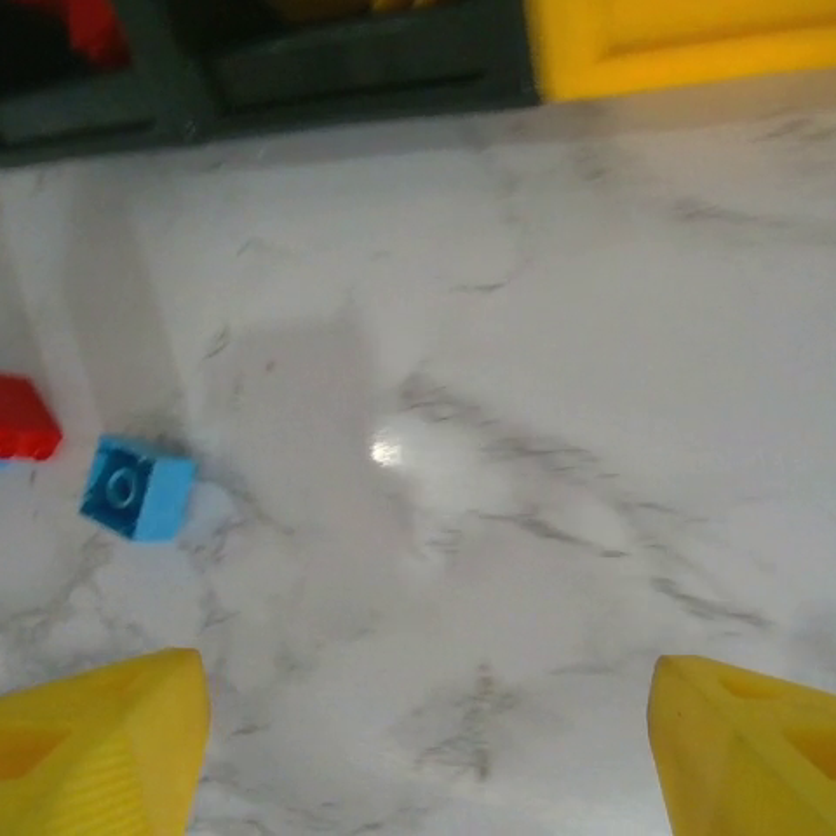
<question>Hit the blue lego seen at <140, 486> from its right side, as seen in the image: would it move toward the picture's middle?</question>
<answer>No</answer>
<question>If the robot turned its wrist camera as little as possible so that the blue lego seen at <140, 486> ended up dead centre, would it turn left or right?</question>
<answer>Left</answer>
